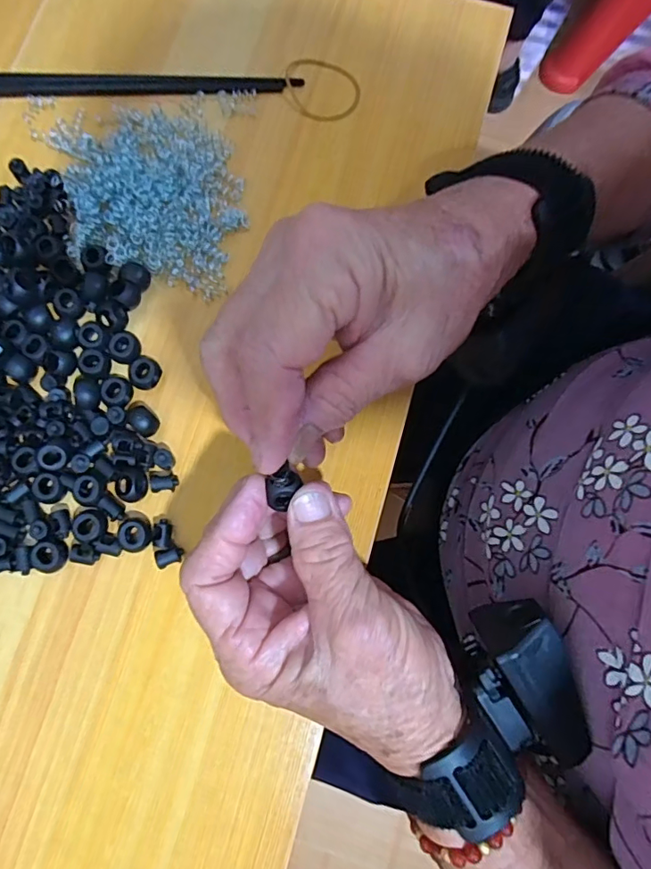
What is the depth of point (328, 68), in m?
0.320
